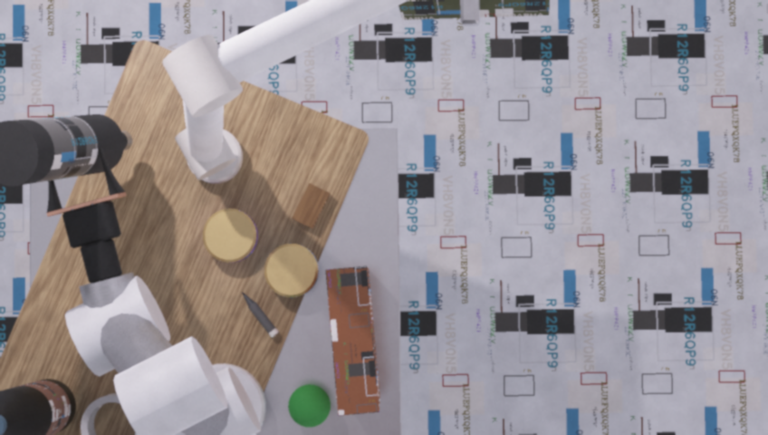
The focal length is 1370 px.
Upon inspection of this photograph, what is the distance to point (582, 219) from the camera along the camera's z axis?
9.361ft

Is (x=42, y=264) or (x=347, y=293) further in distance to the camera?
(x=42, y=264)

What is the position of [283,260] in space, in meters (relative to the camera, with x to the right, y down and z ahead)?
(-0.157, 0.068, 2.157)

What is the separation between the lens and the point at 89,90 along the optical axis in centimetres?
286.7

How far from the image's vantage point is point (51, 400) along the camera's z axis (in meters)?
2.041

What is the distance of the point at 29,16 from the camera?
2.875 m

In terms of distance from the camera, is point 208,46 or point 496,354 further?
point 496,354

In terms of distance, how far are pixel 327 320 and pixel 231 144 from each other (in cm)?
31.8

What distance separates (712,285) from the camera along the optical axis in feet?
9.338

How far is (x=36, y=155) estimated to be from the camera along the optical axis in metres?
1.826

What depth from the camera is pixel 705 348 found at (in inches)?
111.79

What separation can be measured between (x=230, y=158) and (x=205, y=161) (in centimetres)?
4.0

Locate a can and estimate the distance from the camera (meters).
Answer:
(230, 236), 2.159 meters

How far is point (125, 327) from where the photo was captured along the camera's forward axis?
1.909m

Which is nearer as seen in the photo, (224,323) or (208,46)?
(208,46)

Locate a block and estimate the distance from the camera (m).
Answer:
(311, 206), 2.177 m

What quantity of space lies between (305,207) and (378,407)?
16.31 inches

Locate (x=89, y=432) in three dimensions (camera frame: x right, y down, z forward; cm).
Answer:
(-45.9, 33.5, 213.7)

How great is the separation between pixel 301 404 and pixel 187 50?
74.7 centimetres
